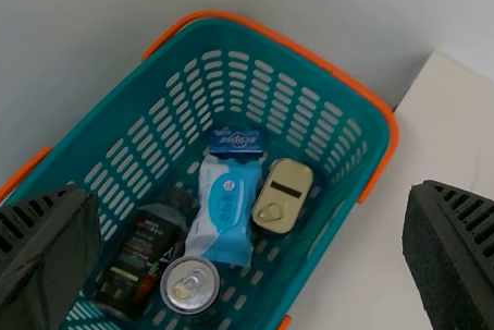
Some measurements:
Switching this landscape shot to portrait by rotating it 90 degrees to the left, is the dark bottle at pixel [134, 260] below or above the blue-white wipes pack?
below
Measuring horizontal pixel position from the image's left edge, is the blue-white wipes pack nearer to that edge than the dark bottle at pixel [134, 260]?
no
